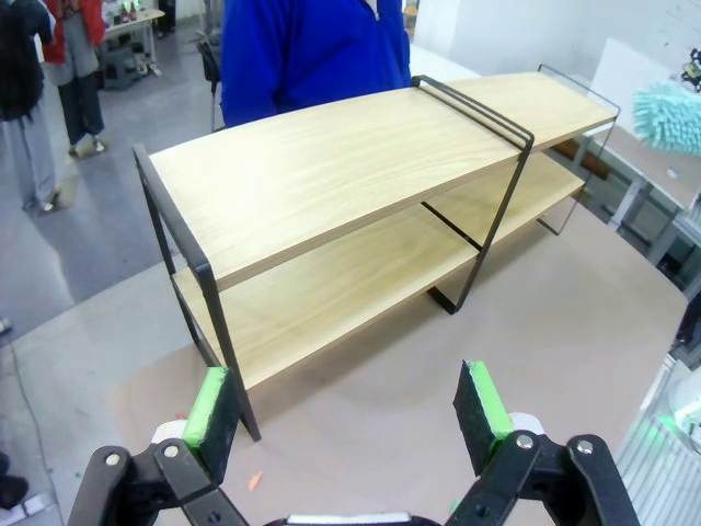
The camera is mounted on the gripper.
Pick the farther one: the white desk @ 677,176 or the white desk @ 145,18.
white desk @ 145,18

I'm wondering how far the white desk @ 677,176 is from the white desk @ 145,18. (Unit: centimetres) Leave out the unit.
396.5

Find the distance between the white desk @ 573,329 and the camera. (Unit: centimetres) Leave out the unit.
69.9

